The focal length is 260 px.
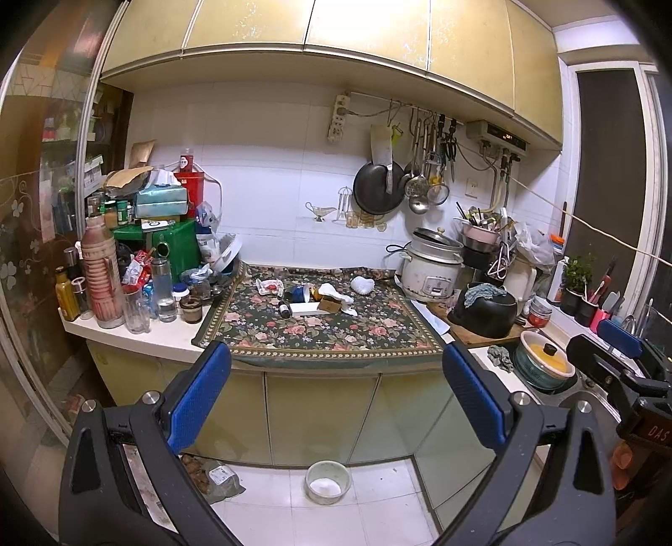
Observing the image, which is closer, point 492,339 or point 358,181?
point 492,339

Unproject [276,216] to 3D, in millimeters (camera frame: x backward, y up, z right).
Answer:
(-1104, 243, -262)

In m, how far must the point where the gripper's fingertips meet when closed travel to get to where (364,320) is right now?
0.786

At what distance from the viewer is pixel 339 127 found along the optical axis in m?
0.939

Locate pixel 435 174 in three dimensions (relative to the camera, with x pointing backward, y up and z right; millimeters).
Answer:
(-1041, 435, 443)

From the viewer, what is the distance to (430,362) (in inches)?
29.52

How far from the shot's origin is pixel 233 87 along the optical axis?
85.4 centimetres

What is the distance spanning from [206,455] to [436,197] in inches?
63.81

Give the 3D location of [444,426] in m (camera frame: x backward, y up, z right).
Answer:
(-0.843, -0.627, 0.438)

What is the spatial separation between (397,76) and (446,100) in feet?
0.819

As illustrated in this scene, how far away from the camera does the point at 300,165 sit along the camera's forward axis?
1.035m

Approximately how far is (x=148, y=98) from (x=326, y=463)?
6.157 ft

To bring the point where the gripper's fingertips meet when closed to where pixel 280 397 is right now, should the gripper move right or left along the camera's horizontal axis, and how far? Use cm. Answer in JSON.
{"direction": "left", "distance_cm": 17.4}

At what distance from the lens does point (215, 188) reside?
40.03 inches

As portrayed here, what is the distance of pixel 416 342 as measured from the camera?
80.0cm

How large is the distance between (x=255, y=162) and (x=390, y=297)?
0.827 m

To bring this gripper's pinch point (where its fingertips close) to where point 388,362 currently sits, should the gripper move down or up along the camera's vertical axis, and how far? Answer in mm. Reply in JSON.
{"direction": "down", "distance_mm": 233}

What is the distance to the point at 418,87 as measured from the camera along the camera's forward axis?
29.07 inches

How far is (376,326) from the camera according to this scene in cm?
86.7

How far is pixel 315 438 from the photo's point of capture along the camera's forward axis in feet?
2.778

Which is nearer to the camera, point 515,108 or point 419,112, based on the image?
point 515,108

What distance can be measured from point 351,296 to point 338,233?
0.989 ft

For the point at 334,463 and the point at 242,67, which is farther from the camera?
the point at 334,463

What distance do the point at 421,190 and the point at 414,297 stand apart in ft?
1.560

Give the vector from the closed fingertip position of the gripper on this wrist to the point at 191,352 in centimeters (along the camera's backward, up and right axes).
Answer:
(-48.1, -19.0, -40.2)
